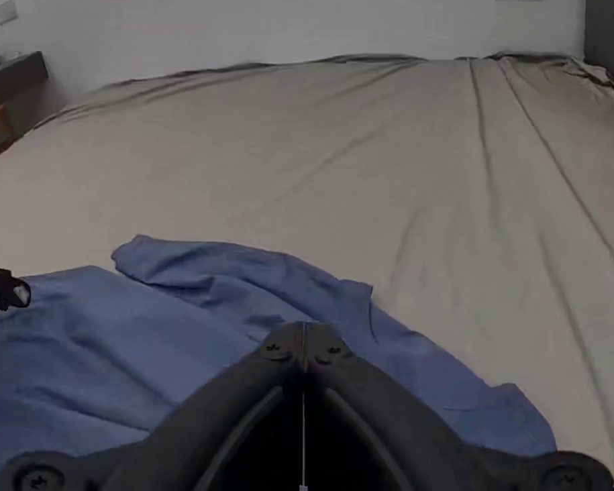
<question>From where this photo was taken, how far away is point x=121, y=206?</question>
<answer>0.659m</answer>
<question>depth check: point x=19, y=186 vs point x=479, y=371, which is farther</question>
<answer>Point x=19, y=186</answer>
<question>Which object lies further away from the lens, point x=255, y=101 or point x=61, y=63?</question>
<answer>Point x=61, y=63</answer>
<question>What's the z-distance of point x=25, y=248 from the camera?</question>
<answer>0.592m</answer>
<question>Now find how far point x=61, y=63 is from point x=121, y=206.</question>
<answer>1.311m</answer>
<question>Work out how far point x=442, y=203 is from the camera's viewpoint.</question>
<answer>0.553m</answer>
